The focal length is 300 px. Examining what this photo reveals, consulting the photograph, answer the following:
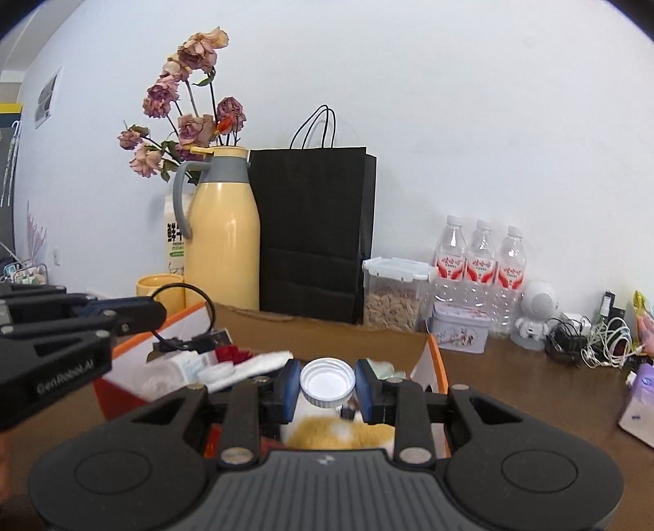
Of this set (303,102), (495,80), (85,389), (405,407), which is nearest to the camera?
(405,407)

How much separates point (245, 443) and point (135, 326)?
118 mm

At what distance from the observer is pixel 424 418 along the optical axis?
72 mm

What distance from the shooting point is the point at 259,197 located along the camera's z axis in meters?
0.58

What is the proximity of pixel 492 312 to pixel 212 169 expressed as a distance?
56.8cm

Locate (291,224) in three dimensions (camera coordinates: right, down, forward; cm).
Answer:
(-6.9, -13.3, 56.5)

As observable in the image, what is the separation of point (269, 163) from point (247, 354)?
383mm

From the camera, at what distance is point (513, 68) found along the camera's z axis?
420 millimetres

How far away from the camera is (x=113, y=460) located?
0.147 ft

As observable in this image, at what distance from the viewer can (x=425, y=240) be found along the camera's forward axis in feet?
1.95

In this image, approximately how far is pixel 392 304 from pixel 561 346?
37.6cm

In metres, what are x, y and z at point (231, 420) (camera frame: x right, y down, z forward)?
(-0.025, 0.032, 0.071)

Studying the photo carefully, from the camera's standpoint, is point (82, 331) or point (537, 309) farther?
point (537, 309)

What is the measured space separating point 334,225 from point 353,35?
18.78 inches

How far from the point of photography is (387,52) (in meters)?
0.50

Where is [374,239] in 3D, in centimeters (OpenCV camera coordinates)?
(9.8, -11.6, 62.9)

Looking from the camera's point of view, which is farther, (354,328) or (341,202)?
(341,202)

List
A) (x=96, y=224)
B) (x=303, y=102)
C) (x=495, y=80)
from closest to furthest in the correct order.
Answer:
(x=495, y=80), (x=303, y=102), (x=96, y=224)

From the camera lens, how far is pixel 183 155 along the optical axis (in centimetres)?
49.6

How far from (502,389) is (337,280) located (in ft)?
1.10

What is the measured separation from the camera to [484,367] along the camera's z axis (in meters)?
0.43

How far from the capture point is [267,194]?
1.874 feet

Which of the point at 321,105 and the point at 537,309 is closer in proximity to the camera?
the point at 537,309
